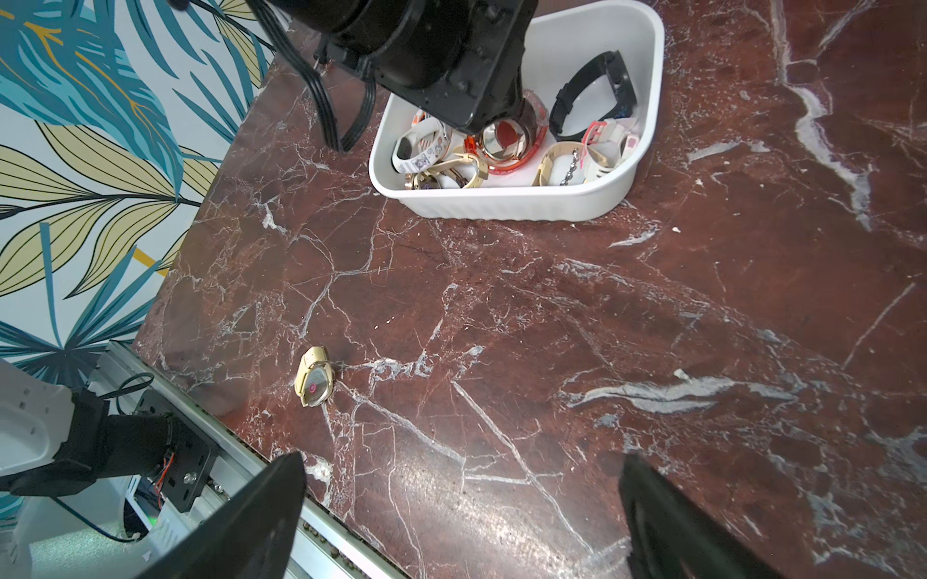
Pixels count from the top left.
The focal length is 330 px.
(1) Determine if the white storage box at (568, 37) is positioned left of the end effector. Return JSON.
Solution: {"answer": false}
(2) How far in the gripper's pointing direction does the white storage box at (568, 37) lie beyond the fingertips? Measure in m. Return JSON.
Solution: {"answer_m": 0.286}
